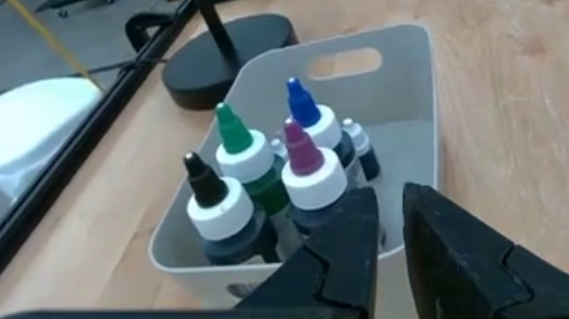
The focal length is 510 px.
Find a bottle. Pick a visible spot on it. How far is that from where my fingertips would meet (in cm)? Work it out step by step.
Where the fingertips would meet: pixel (385, 198), depth ≈ 11.0 cm
Bottle: pixel (229, 218), depth ≈ 22.5 cm
Ahead = object depth - fingertip depth = 22.5 - 11.0 = 11.5 cm
Right of the fingertips ≈ -5.9 cm
Down from the fingertips ≈ 2.9 cm
Distance = √(ahead² + right² + down²) = √(11.5² + (-5.9)² + 2.9²) = 13.2 cm
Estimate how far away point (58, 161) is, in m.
0.485
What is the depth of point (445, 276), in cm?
7.6
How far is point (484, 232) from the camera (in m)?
0.079
